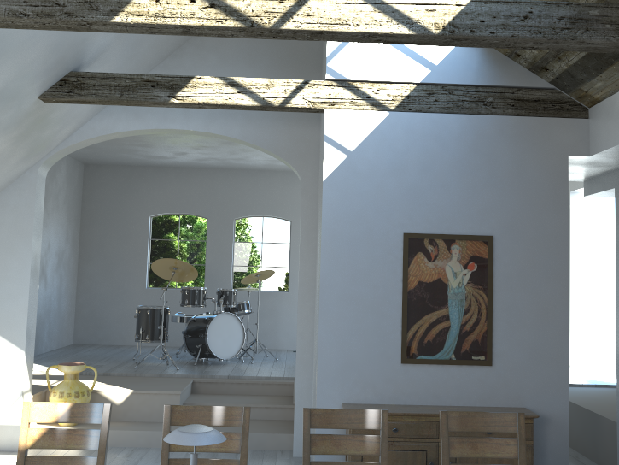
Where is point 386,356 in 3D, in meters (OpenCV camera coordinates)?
(0.62, 0.99, 6.11)

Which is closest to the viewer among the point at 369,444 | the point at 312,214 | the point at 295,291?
the point at 369,444

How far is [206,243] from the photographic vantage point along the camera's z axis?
41.5 feet

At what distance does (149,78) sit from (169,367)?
466 cm

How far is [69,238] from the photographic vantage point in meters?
12.0

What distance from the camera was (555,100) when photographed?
6276 millimetres

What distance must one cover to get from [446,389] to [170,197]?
7.55 metres

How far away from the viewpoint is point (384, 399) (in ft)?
20.0

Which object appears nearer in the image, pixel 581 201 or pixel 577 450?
pixel 577 450

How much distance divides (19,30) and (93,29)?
1.05m

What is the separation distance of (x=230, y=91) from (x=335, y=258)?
5.34 feet

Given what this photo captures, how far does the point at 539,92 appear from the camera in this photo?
20.6 feet

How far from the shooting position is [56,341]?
38.0 ft

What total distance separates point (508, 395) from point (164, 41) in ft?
14.4

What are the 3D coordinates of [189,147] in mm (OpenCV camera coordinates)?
(-1678, -1187, 10560)

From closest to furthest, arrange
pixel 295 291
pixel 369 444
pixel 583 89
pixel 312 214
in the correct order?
pixel 369 444 < pixel 583 89 < pixel 312 214 < pixel 295 291

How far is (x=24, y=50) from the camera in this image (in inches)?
212

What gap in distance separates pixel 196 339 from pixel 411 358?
471cm

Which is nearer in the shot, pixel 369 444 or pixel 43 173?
pixel 369 444

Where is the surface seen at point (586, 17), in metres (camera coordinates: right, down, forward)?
(1.60, -1.24, 4.28)

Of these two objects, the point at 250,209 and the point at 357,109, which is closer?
the point at 357,109

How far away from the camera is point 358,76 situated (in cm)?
623

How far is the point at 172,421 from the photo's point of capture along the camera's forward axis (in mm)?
4105
